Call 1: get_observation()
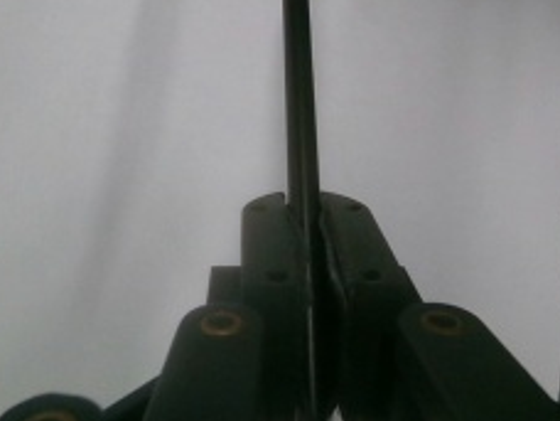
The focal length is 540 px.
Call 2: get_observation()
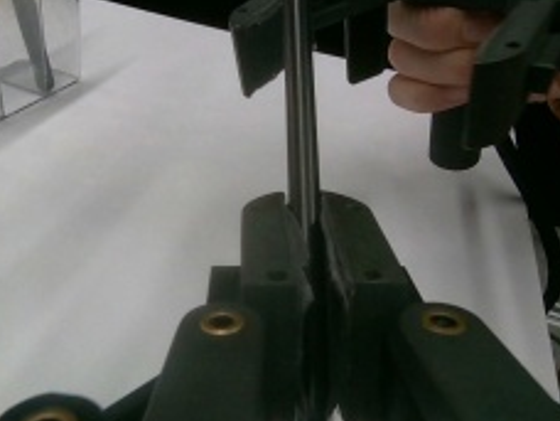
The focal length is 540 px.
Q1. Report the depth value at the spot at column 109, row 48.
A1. Approx. 0.451 m

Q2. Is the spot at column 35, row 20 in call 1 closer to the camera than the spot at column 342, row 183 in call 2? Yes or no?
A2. Yes

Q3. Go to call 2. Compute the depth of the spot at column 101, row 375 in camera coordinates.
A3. Approx. 0.195 m

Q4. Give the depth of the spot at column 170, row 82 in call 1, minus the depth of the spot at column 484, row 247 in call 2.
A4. -0.144 m

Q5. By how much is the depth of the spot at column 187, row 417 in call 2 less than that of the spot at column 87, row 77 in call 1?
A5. 0.105 m

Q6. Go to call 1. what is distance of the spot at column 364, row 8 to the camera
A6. Approx. 0.198 m

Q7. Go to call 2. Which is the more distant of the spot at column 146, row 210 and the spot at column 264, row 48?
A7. The spot at column 146, row 210

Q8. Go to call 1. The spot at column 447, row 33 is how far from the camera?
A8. Approx. 0.203 m

